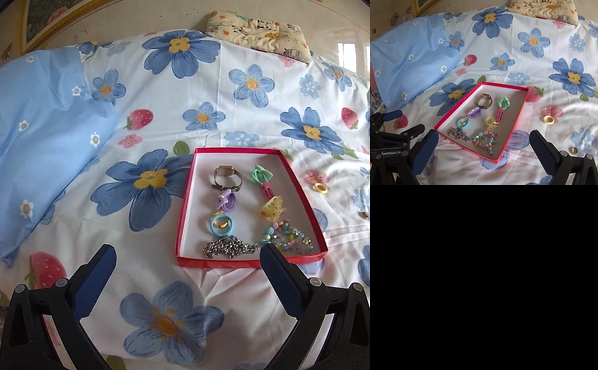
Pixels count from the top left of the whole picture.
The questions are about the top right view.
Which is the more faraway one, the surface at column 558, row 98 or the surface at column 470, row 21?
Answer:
surface at column 470, row 21
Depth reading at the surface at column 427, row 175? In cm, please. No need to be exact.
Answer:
19
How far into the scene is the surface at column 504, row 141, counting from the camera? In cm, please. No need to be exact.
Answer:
25
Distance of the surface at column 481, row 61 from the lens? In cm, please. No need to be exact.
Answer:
70
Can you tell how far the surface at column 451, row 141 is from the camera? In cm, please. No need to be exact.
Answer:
26
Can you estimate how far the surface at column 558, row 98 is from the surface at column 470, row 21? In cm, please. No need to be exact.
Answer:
70
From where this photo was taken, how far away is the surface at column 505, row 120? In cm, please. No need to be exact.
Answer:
31
